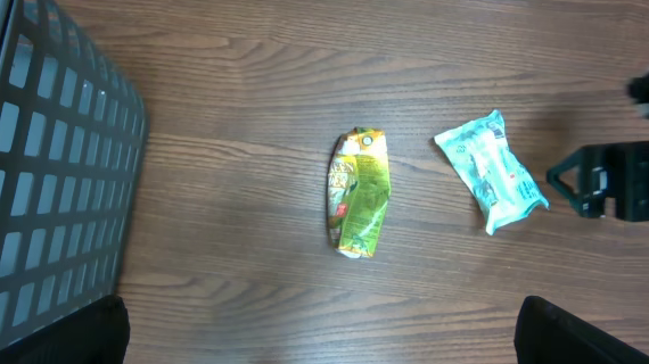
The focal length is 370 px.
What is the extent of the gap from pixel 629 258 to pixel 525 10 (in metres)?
0.33

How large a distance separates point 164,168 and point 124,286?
0.14 meters

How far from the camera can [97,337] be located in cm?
8.0

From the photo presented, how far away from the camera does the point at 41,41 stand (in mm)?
208

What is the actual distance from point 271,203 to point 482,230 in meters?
0.25

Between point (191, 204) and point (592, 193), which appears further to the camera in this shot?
point (191, 204)

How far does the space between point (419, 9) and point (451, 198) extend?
0.23 m

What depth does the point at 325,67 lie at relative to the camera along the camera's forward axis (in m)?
0.44

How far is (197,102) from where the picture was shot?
434 mm

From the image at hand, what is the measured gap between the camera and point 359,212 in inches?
14.97

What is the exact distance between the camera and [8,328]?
0.22 meters

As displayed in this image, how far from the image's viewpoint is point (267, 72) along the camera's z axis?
1.444ft

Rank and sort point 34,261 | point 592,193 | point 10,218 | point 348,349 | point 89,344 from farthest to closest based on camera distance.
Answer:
point 348,349 → point 592,193 → point 34,261 → point 10,218 → point 89,344

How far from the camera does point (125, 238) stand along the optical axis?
41.4 centimetres

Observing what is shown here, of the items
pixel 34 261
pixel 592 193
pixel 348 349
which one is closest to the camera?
pixel 34 261

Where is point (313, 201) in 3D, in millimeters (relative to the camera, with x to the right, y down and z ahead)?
(-13, 23, 434)

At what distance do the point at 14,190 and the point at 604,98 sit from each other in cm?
58.9

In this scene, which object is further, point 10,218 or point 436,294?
point 436,294

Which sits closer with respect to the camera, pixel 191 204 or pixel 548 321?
pixel 548 321

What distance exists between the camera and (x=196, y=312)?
0.42 m

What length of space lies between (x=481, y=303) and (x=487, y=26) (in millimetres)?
334

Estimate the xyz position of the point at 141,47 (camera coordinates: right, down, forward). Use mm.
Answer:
(-218, -161, 435)

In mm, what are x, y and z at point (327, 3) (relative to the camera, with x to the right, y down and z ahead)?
(3, -216, 449)
